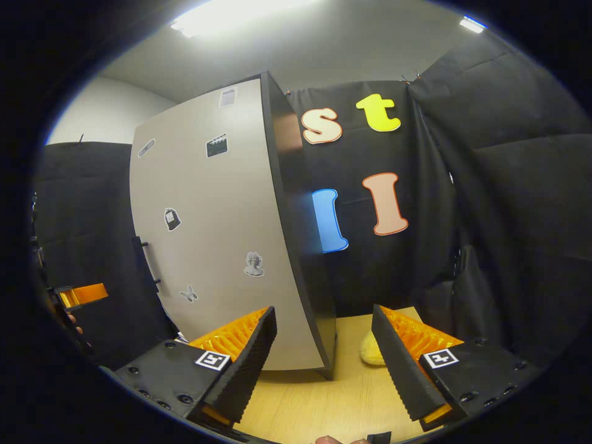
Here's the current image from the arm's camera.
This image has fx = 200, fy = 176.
What's the length of the vector from the spot at (412, 108) to the spot at (341, 368)?
[A] 146 mm
[B] 1263 mm
[C] 615 mm
[D] 299 mm
Answer: B
Quick one: depth of the spot at (360, 285)?
[A] 424 mm
[B] 808 mm
Answer: B
Estimate depth: the spot at (373, 87).
[A] 743 mm
[B] 146 mm
[C] 432 mm
[D] 251 mm
Answer: A
Determine whether the spot at (452, 180) is located at a distance greater than 1000 mm from the camera.
[A] Yes
[B] No
Answer: B
